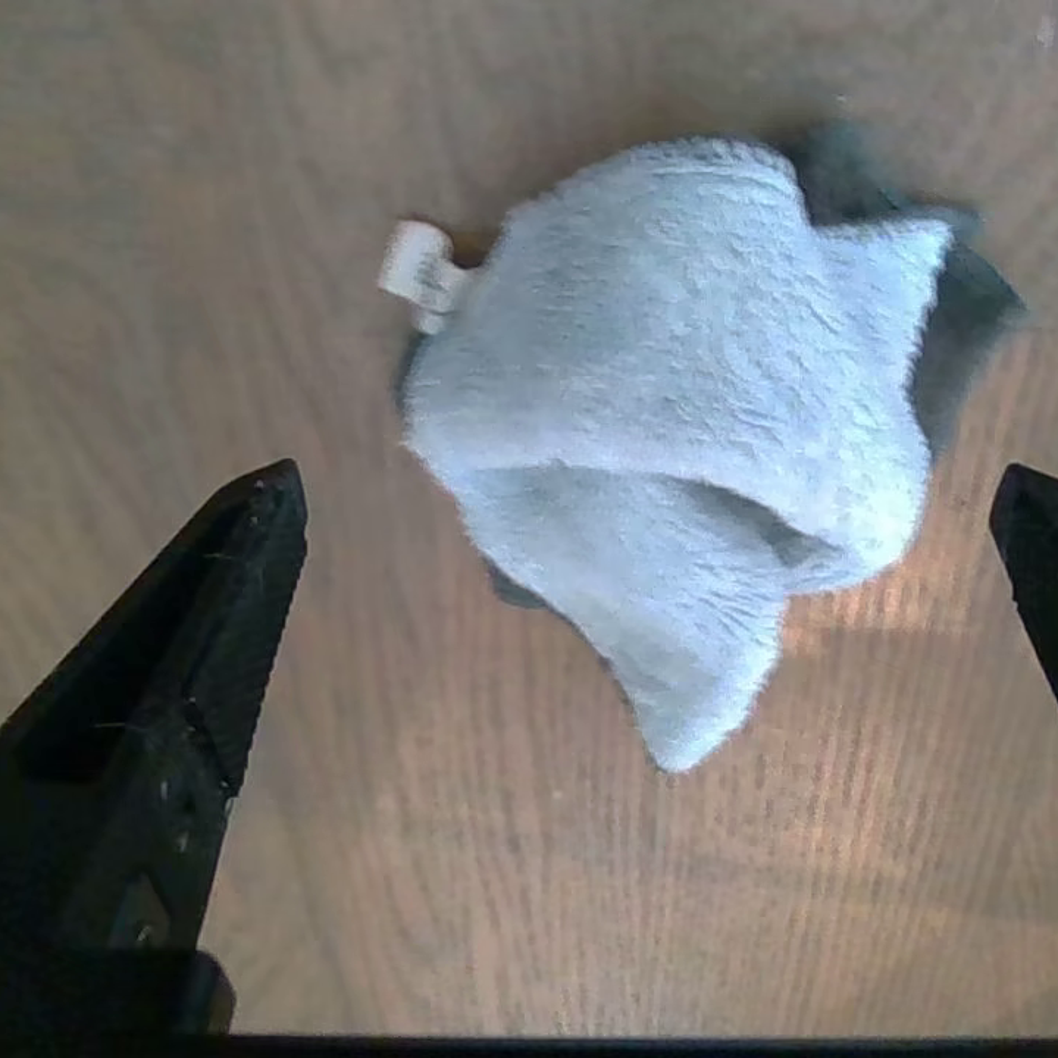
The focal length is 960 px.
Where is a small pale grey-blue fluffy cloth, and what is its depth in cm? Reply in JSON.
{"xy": [666, 435], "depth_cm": 16.4}
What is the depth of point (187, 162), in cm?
21.6
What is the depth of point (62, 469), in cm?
25.8
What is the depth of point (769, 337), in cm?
16.0
